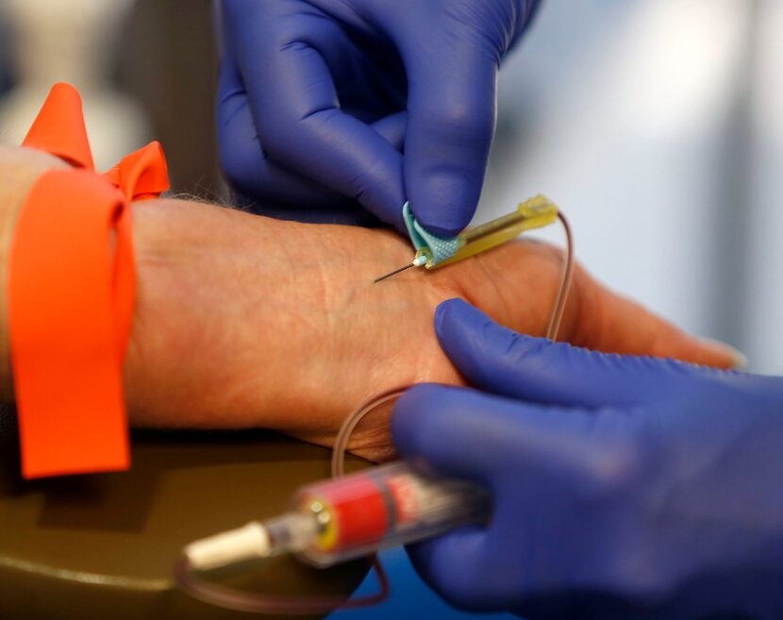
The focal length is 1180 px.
I need to know if the white plastic tube tip at [228, 547] is closer than 16cm to the camera. Answer: no
How far into the scene is the orange tourniquet at [75, 296], counting from the camera, in centimeters? Answer: 29.0cm
What's the range from the camera to the point at [392, 194], in centimeters? Answer: 37.4cm
